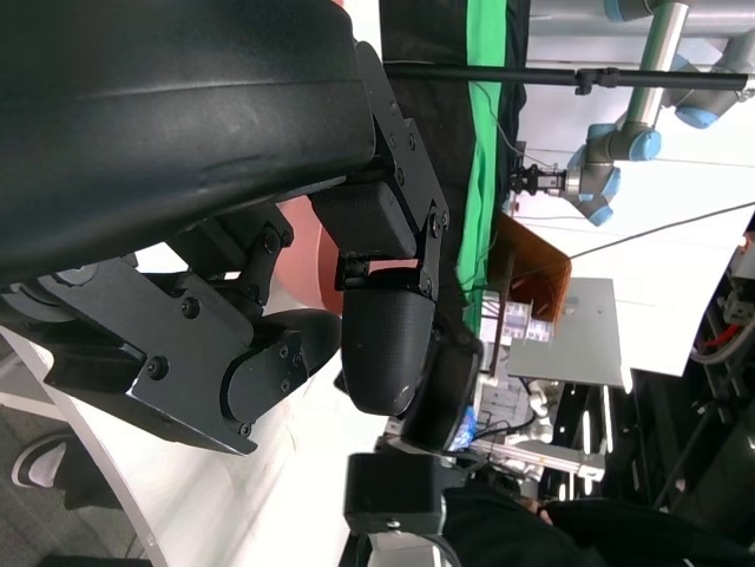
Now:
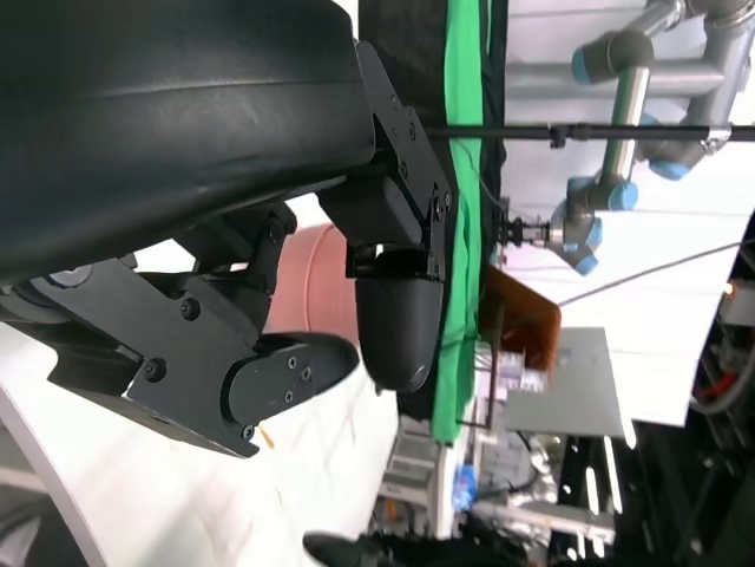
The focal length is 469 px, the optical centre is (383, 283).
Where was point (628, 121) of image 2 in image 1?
[659, 62]
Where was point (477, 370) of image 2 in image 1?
[483, 317]
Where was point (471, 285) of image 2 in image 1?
[483, 233]
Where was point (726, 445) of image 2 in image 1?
[720, 394]
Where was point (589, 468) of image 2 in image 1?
[585, 412]
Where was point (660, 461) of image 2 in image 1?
[654, 406]
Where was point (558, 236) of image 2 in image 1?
[574, 186]
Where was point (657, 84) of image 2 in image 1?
[694, 21]
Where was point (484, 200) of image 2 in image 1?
[500, 145]
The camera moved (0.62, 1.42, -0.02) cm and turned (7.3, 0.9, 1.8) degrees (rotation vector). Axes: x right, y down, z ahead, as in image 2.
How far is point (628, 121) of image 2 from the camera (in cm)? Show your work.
In image 1: (659, 62)
Lens distortion: small
Without the rotation = (659, 62) rotated by (-7.3, -0.9, -1.8) degrees = (630, 125)
Parallax in y = 125 - 121 = 4 px, too small to triangulate
Depth: about 128.1 cm
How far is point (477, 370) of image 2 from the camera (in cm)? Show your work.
In image 1: (483, 317)
Lens distortion: small
Without the rotation = (483, 317) rotated by (-7.3, -0.9, -1.8) degrees = (479, 375)
Parallax in y = 375 - 370 = 5 px, too small to triangulate
Depth: about 137.1 cm
